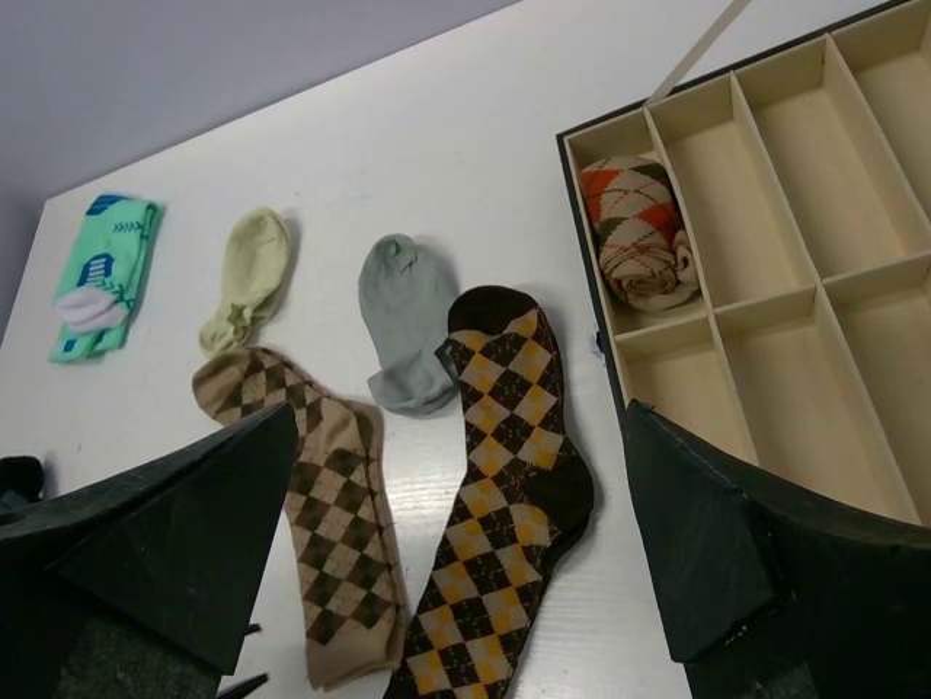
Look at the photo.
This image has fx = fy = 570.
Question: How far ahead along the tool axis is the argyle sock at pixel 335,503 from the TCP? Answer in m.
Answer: 0.108 m

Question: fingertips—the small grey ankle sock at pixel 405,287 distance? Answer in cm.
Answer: 34.5 cm

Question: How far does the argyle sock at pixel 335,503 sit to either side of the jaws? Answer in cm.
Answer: left by 10.6 cm

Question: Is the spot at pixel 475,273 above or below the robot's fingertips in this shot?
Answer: above

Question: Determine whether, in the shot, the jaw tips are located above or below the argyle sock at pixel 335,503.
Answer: above

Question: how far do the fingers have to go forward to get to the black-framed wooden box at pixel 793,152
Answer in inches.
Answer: 10.8 in

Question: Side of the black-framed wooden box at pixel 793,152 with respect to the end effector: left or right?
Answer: right

